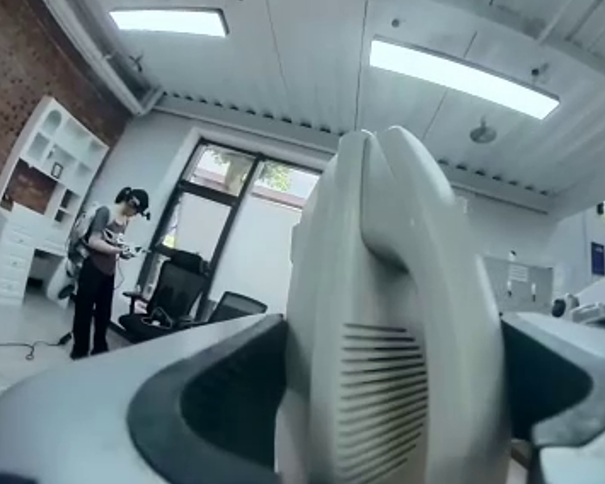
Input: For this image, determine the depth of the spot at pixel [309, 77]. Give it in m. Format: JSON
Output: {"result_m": 2.053}
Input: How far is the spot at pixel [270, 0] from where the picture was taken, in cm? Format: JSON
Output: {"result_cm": 139.3}
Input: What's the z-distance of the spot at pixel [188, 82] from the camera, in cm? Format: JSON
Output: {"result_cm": 285.9}
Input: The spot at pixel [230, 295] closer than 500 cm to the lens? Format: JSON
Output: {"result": true}
